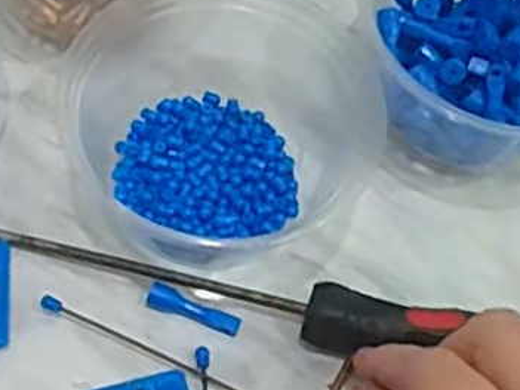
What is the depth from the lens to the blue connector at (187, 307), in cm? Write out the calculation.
Opposite edges: (146, 292), (240, 326)
Real size across the view ≈ 3.9 cm
Size in pixels = √((240 - 146)² + (326 - 292)²) = 100 px
Focal length ≈ 880 px
Distance from the camera = focal length · real size / size in pixels = 880 · 3.9 / 100 = 34.3 cm
